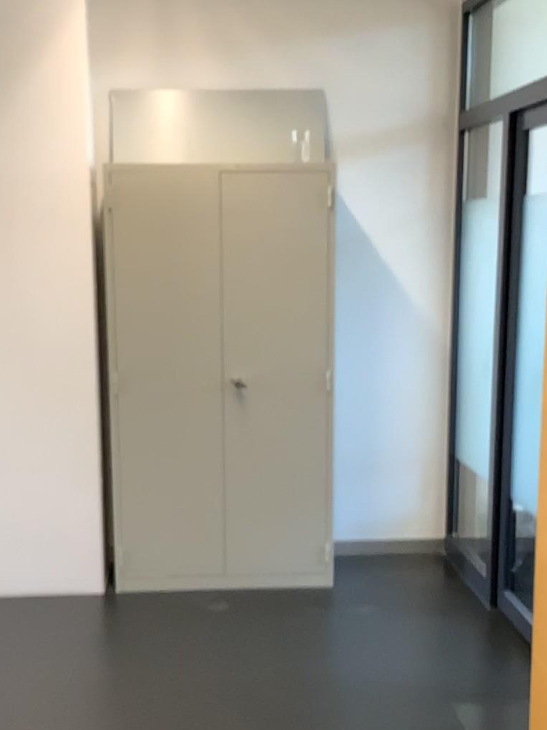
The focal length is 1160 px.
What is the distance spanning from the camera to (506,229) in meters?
4.88

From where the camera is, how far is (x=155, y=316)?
5014 millimetres

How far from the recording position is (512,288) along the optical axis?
15.8 feet

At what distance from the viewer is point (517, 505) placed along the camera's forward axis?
471cm

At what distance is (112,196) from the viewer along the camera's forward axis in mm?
5038

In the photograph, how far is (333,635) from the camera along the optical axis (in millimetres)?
4686

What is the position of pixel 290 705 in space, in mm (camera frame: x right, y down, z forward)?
(59, 1171, 3937)

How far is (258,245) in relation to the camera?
5.04 meters

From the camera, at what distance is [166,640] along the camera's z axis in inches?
181

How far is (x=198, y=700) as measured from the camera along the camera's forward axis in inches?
156
